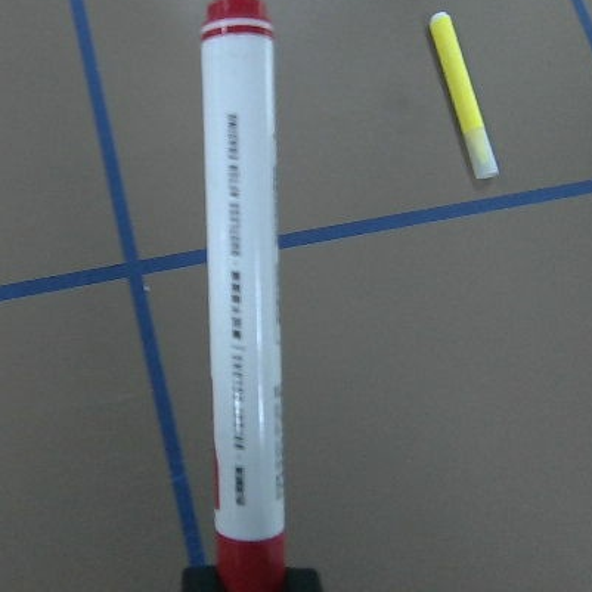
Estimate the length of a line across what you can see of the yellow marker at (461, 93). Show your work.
True size ≈ 12.8 cm
Endpoints: (437, 14), (488, 178)
Apparent size = √((488 − 437)² + (178 − 14)²) = 172 px
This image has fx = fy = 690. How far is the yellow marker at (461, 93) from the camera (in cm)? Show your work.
Depth = focal length × true size / apparent size = 690 × 12.8 / 172 = 51.3 cm
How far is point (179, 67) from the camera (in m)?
0.480
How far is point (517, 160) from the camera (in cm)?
49.5
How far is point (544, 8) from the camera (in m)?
0.532
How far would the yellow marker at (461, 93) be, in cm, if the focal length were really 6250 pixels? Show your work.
Depth = focal length × true size / apparent size = 6250 × 12.8 / 172 = 465.1 cm
